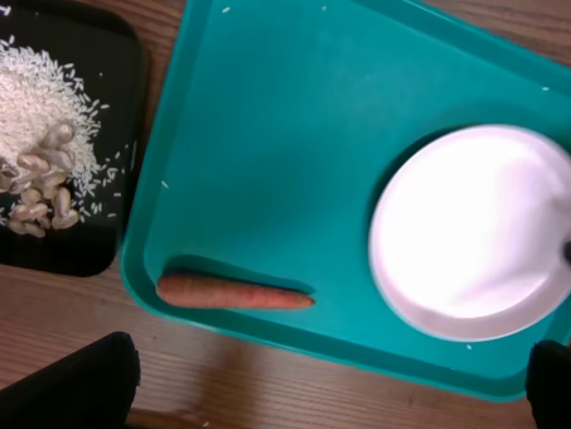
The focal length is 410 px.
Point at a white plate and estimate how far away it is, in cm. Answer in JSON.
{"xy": [485, 203], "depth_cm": 35.8}
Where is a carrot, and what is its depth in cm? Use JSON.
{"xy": [185, 290], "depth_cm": 32.8}
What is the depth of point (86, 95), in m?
0.300
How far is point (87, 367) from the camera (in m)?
0.076
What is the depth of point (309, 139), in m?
0.329
